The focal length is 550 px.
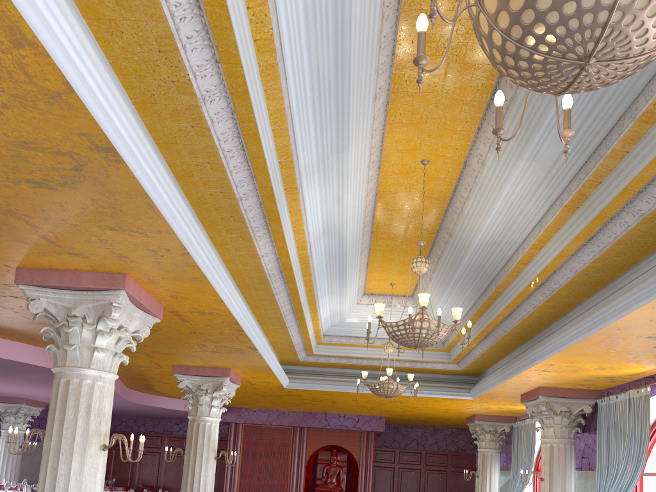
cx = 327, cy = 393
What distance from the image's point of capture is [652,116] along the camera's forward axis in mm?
3747

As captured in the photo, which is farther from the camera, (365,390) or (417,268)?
(365,390)

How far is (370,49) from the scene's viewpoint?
13.3 ft

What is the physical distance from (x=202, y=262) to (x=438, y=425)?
1420 centimetres

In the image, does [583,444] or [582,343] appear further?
[583,444]

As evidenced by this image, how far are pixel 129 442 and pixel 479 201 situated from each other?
1573cm

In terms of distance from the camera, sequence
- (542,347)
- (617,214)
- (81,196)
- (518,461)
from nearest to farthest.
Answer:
(81,196) < (617,214) < (542,347) < (518,461)

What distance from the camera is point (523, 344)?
9.00 metres

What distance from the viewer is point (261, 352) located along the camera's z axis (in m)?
8.28

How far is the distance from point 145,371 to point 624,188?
8.80 metres

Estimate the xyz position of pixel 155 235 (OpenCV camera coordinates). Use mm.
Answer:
(-1310, -1200, 4164)

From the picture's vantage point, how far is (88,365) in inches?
207

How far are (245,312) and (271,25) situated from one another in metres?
3.57

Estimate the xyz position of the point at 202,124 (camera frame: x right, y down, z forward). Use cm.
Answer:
(-84, -180, 367)

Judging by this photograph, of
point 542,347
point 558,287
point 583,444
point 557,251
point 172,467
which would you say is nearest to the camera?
point 557,251

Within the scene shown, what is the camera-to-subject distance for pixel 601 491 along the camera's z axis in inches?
355

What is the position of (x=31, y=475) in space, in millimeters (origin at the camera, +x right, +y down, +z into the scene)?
(-9239, 2556, 17071)

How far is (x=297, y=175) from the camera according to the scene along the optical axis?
4913 mm

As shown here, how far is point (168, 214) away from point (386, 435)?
15314 millimetres

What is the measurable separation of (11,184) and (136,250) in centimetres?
110

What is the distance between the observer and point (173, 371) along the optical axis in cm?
980

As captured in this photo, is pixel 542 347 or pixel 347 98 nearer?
pixel 347 98

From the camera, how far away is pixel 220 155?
4023 millimetres
